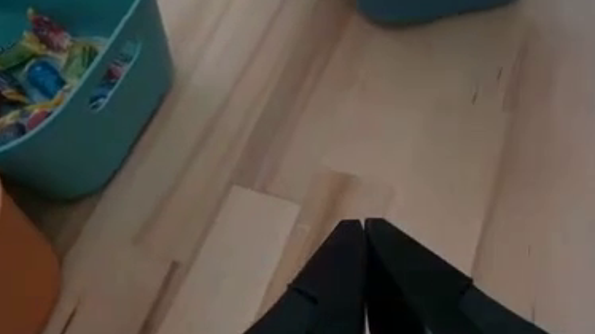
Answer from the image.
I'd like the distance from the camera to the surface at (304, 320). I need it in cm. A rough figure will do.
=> 6 centimetres
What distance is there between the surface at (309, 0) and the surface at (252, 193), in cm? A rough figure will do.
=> 15 centimetres
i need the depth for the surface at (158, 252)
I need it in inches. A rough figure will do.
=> 11 inches
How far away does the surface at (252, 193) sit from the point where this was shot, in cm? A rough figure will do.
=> 29 centimetres
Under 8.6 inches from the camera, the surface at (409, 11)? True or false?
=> false
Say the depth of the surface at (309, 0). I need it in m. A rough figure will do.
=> 0.35 metres
